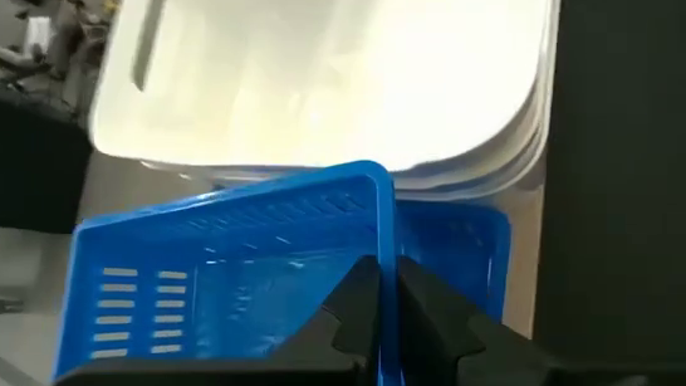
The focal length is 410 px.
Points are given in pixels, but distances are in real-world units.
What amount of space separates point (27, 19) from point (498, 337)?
357.4 cm

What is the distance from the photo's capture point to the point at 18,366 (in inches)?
86.62

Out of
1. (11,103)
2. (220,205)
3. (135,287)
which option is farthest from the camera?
(11,103)

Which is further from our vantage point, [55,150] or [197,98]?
[55,150]

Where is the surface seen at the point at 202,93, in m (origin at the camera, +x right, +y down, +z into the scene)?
(-0.079, -0.056, 0.230)

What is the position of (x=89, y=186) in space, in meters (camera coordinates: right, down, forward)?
(-1.347, -0.033, 2.173)

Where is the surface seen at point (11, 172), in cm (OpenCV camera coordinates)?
(-159.0, -9.6, 196.1)

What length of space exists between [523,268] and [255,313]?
13.1 centimetres

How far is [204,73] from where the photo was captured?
0.232 m

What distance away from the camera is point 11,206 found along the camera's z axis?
1.965m

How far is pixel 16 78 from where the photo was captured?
8.757 feet

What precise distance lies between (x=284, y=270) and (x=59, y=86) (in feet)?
9.946

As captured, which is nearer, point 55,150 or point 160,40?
point 160,40

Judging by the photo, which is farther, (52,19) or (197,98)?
(52,19)

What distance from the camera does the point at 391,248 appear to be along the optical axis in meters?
0.099

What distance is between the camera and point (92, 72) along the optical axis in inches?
94.77

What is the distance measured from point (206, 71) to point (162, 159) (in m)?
0.074

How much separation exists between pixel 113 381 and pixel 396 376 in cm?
6.9

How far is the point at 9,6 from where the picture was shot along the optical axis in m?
2.884

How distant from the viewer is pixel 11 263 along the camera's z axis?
2.418 meters

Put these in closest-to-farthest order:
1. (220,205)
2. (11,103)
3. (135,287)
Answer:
(220,205), (135,287), (11,103)

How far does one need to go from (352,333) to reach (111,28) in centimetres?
285.5

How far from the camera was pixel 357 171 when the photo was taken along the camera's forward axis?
0.361ft
